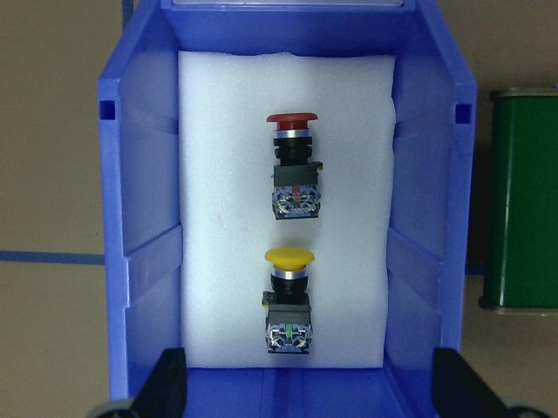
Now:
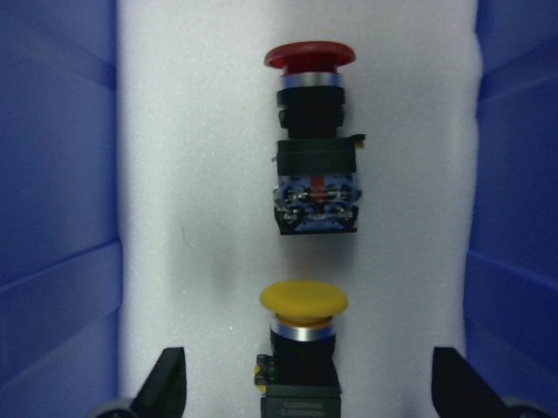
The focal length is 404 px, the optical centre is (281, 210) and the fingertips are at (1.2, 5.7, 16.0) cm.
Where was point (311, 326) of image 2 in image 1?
[294, 270]
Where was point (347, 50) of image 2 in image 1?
[313, 115]
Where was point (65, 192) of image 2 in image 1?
[156, 199]
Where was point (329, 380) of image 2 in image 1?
[304, 301]
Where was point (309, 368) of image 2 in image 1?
[293, 295]
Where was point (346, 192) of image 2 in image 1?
[312, 195]
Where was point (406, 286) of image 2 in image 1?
[351, 249]
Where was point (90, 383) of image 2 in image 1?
[168, 308]
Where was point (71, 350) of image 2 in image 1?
[160, 288]
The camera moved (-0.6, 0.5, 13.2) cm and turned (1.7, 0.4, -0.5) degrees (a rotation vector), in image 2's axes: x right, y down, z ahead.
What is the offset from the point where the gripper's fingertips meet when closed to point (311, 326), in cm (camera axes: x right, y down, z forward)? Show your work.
In image 1: (294, 270)
Lens distortion: small
Without the rotation = (294, 270) rotated by (-1.7, -0.4, 0.5) degrees = (291, 282)
Parallax in y = 282 - 326 = -44 px
Pixels from centre = 282 - 210 = 72 px
Depth = (focal length * move down - pixels from centre * move ahead) / parallax = (404 * 0.5 - 72 * 13.2) / (-44) = (202 - 950.4) / (-44) = -748.4 / (-44) = 17.0 cm
Right of the camera = (x - centre x) * depth / focal length = (311 - 281) * 17.0 / 404 = 1.3 cm
Down from the camera = (y - centre y) * depth / focal length = (326 - 210) * 17.0 / 404 = 4.9 cm
From the fingertips = (right, down, depth) - fingertips = (1.3, 4.9, 17.0) - (1.2, 5.7, 16.0) = (0.1, -0.8, 1.0) cm
Is that point where the fingertips would close? maybe
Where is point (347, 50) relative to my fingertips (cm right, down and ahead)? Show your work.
In image 1: (313, 115)
Lens distortion: small
Without the rotation = (313, 115) rotated by (-1.7, -0.4, 0.5) degrees = (311, 128)
Parallax in y = 128 - 50 = 78 px
Pixels from centre = 128 - 210 = -82 px
Depth = (focal length * move down - pixels from centre * move ahead) / parallax = (404 * 0.5 - (-82) * 13.2) / 78 = (202 - (-1082.4)) / 78 = 1284.4 / 78 = 16.5 cm
Right of the camera = (x - centre x) * depth / focal length = (347 - 281) * 16.5 / 404 = 2.7 cm
Down from the camera = (y - centre y) * depth / focal length = (50 - 210) * 16.5 / 404 = -6.5 cm
From the fingertips = (right, down, depth) - fingertips = (2.7, -6.5, 16.5) - (1.2, 5.7, 16.0) = (1.5, -12.2, 0.5) cm
Is that point where the fingertips would close? no
